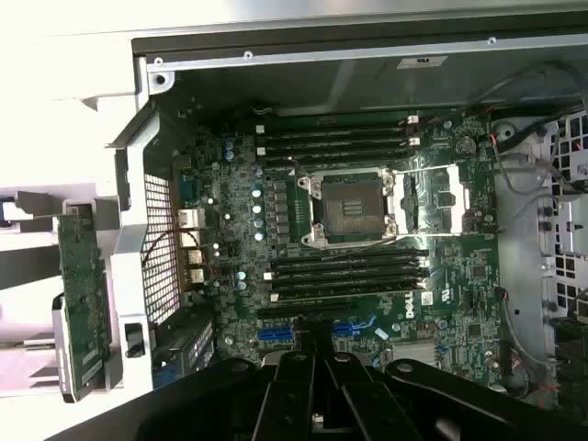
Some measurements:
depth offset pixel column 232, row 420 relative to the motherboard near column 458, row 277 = -0.26 m
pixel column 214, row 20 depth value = 0.20 m
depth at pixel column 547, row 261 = 0.37 m
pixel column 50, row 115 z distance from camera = 0.36 m
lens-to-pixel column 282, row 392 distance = 0.09 m
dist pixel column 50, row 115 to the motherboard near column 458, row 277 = 0.44 m
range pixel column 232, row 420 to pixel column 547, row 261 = 0.39 m
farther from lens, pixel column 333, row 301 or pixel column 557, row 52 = pixel column 333, row 301
